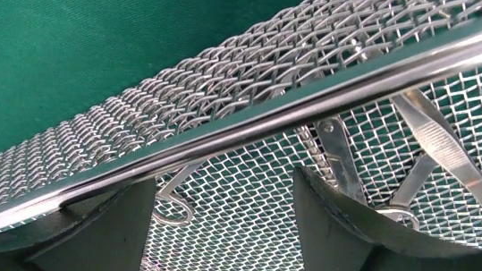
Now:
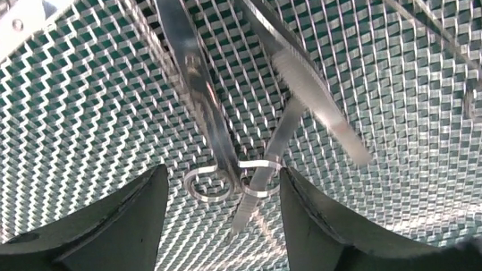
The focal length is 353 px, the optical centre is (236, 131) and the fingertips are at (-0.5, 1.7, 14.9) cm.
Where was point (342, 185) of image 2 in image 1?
[472, 232]
